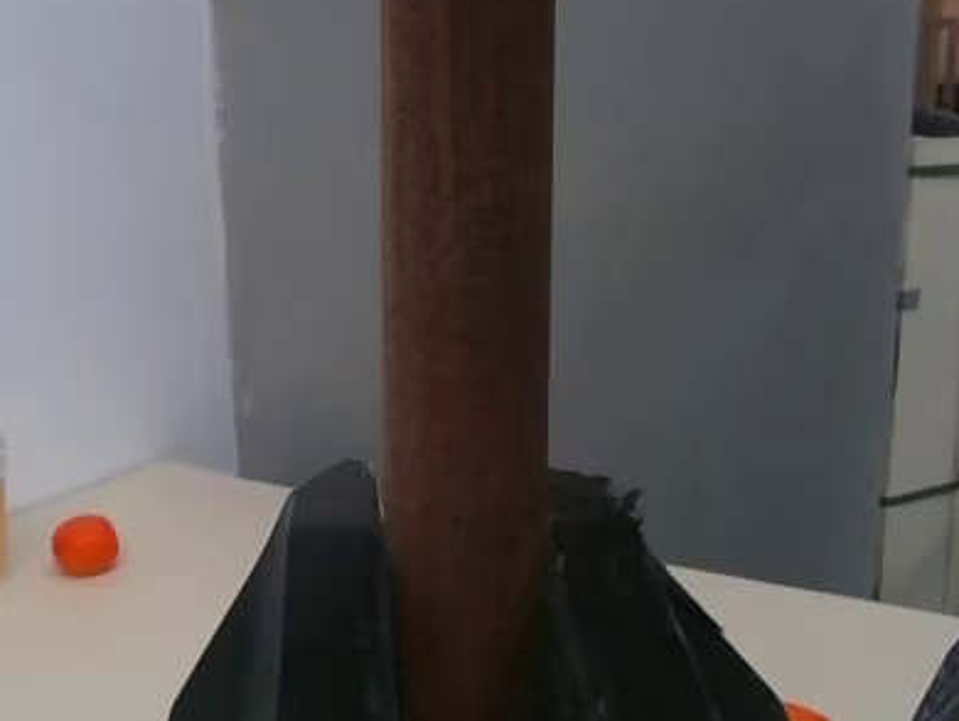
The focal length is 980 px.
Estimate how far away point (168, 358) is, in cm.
90.9
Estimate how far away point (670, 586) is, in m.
0.07
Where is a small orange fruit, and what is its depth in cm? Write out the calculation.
Position in the image: (87, 547)
Edge pixels: (55, 556), (115, 536)
Size in the image = √((115 − 55)² + (556 − 536)²) = 63 px
Actual size ≈ 4.1 cm
Distance from the camera = focal length × actual size / size in the image = 980 × 4.1 / 63 = 63.8 cm
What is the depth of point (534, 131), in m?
0.07
